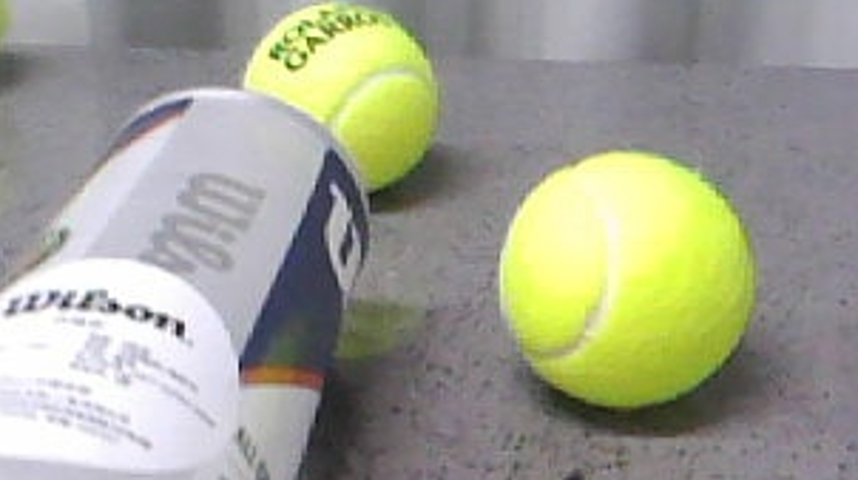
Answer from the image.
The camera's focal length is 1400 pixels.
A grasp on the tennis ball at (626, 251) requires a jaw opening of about 6.6 centimeters.
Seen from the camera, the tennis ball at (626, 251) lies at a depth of 34.7 centimeters.
